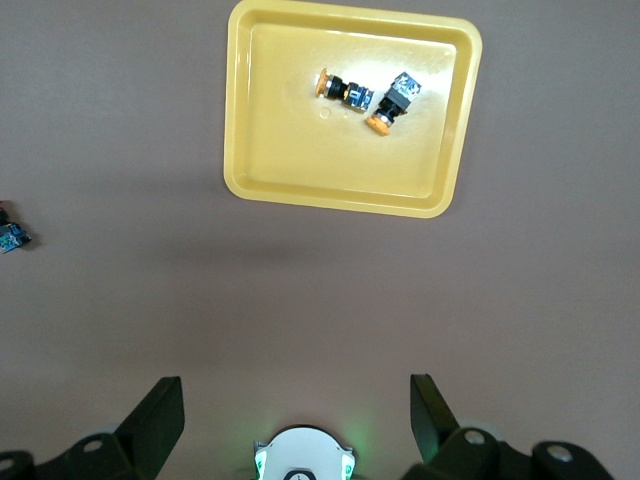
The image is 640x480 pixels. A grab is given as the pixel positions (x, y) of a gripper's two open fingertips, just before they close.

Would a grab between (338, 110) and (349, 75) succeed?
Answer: Yes

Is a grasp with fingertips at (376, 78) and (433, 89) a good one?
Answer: Yes

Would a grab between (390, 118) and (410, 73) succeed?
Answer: No

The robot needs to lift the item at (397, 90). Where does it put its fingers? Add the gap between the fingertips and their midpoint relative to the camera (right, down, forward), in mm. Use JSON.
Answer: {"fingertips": [[383, 84], [401, 121]], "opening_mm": 57, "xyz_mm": [98, -193, 538]}

